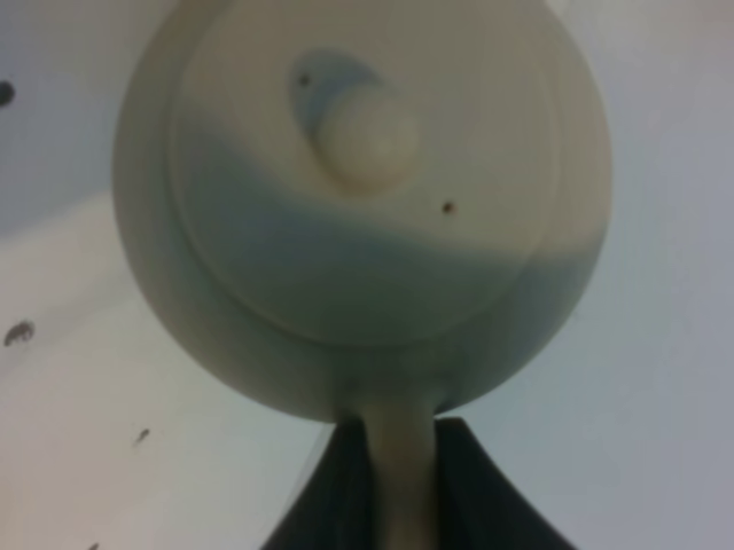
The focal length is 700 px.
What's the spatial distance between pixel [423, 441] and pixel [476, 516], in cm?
2.1 centimetres.

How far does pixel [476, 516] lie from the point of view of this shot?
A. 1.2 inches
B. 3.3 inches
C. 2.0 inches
B

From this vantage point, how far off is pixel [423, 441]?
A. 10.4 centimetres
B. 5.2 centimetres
A

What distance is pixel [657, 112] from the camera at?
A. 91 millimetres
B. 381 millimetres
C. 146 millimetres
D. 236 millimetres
B

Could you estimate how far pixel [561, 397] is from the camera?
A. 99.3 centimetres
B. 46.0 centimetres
B

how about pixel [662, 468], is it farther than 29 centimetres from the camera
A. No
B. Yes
B

